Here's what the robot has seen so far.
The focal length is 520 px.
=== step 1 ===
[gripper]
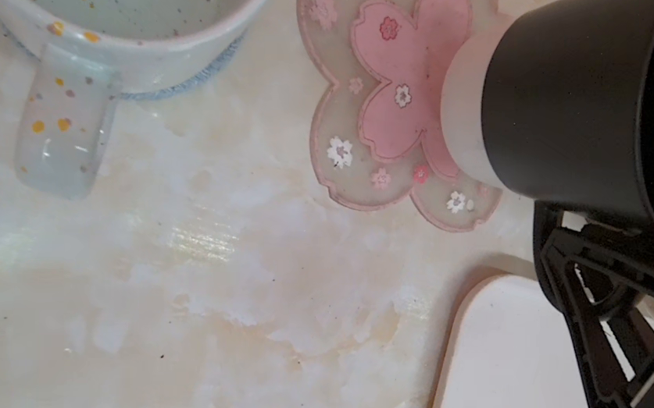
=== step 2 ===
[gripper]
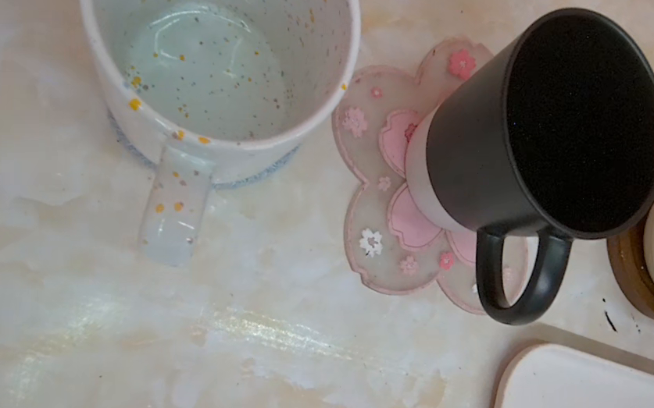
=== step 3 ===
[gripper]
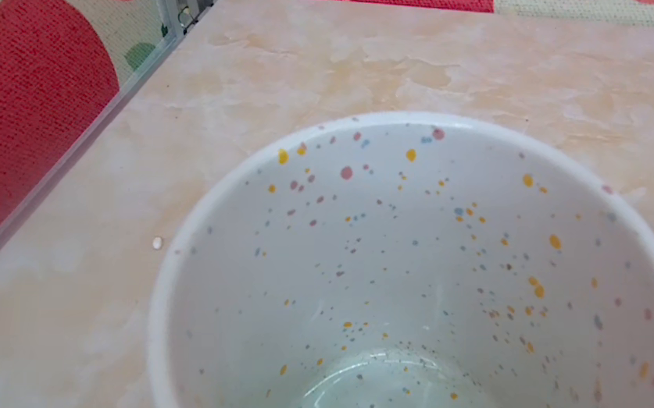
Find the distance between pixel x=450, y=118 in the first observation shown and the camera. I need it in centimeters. 23.8
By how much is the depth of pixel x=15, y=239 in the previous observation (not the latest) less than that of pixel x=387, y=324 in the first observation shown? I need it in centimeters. 3.9
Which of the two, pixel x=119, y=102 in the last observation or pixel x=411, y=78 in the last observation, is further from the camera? pixel x=119, y=102 in the last observation
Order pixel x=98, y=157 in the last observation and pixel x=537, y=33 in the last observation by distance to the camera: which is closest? pixel x=98, y=157 in the last observation
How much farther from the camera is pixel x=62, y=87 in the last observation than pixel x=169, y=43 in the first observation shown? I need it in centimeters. 22.2
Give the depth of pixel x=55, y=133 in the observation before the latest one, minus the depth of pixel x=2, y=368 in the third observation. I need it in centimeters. 5.1
